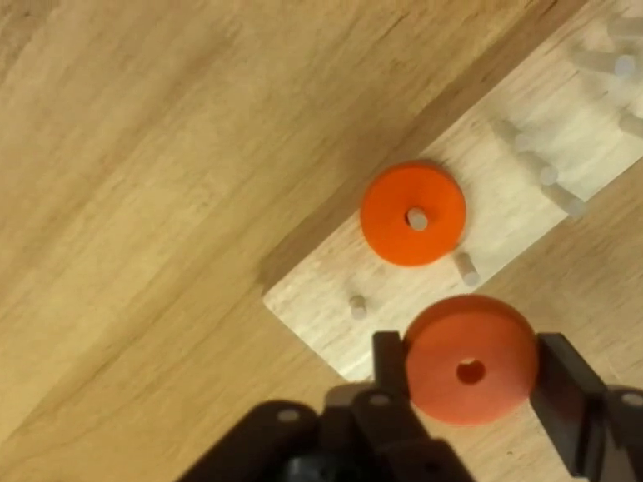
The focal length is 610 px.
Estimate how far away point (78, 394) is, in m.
0.26
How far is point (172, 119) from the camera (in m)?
0.22
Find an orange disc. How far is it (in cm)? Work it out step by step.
Pixel: (471, 337)
Edge pixels: (468, 295), (476, 424)
Apparent size = √((476 - 468)² + (424 - 295)²) = 129 px
Real size ≈ 3.5 cm
Depth = focal length · real size / apparent size = 610 · 3.5 / 129 = 16.6 cm
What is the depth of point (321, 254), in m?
0.23
